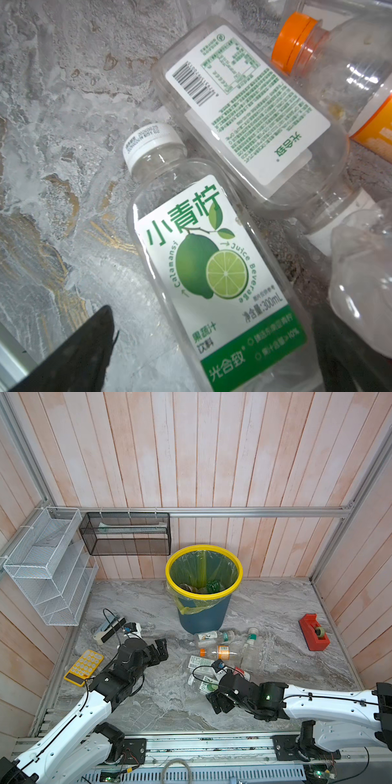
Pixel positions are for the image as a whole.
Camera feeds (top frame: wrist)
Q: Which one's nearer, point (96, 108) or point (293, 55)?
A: Point (293, 55).
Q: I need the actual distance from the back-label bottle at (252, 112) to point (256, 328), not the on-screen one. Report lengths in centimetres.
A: 11.0 cm.
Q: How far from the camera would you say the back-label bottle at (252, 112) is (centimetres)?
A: 12.7 cm.
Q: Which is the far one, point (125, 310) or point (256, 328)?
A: Point (125, 310).
